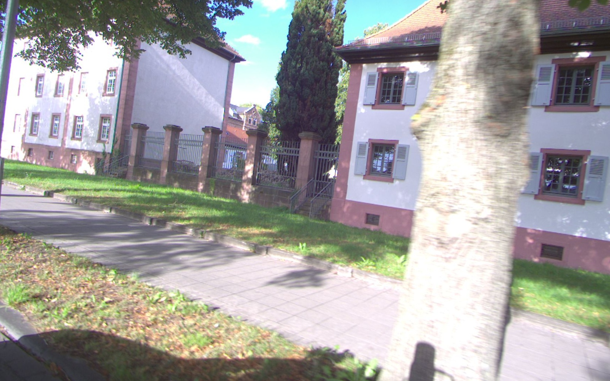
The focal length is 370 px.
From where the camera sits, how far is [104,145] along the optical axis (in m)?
27.2

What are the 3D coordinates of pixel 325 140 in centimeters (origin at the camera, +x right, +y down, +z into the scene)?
(102, -235, 1793)

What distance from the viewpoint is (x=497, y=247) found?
1731 millimetres

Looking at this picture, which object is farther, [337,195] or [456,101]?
[337,195]

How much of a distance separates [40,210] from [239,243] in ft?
16.8

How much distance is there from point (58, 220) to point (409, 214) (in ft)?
37.3

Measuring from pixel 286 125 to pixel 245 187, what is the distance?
384 centimetres

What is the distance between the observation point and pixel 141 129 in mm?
25055

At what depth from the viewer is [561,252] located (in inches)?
464

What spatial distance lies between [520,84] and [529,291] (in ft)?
16.9

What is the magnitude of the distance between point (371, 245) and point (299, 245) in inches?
78.4

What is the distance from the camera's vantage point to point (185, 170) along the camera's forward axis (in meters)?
25.4

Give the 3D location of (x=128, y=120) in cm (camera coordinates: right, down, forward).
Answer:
(-1230, -471, 2636)

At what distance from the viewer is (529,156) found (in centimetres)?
185

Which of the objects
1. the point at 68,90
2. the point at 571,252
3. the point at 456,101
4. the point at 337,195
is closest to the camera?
the point at 456,101

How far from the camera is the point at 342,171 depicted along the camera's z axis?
16.3m

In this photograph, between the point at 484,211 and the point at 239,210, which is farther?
the point at 239,210

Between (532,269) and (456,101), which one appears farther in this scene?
(532,269)

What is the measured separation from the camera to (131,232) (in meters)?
7.67

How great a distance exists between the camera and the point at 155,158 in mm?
28445

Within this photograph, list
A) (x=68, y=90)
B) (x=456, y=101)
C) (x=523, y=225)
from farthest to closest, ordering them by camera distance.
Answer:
(x=68, y=90)
(x=456, y=101)
(x=523, y=225)

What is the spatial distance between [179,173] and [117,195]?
980 centimetres

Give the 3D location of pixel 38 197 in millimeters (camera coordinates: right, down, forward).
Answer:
(-7877, 202, 11307)
